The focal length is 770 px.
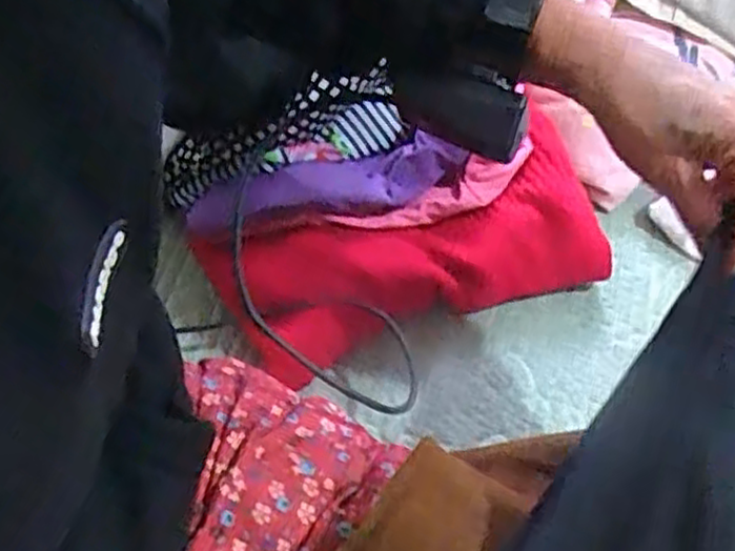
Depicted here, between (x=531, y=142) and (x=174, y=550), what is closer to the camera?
(x=174, y=550)

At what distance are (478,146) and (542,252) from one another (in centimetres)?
21.9

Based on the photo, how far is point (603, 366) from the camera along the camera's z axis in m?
0.592

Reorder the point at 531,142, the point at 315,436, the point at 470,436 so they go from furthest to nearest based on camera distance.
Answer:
the point at 531,142 → the point at 470,436 → the point at 315,436

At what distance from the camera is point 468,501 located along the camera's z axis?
0.387m

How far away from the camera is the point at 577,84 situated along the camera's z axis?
0.378m

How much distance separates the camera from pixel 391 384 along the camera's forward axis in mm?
553

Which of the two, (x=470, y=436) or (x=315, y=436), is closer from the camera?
(x=315, y=436)

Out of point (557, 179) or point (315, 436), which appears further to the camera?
point (557, 179)

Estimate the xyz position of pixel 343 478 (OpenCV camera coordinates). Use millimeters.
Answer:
(-13, 112, 427)

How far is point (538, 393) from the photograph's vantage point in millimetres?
576

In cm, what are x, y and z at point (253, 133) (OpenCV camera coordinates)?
(-8.6, -10.8, 58.9)

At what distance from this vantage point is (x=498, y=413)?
22.12 inches

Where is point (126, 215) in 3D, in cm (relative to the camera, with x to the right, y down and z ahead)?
(-7.1, -1.8, 22.9)

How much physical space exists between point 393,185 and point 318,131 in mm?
72

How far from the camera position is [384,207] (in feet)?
1.931

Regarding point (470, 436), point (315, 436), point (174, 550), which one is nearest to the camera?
point (174, 550)

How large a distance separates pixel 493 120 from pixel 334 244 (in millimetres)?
214

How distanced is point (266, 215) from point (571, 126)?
26.9cm

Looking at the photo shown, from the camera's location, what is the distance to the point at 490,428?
1.824ft

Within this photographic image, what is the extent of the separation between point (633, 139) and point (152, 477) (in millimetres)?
273

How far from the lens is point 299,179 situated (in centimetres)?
59.0

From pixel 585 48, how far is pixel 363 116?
229 mm
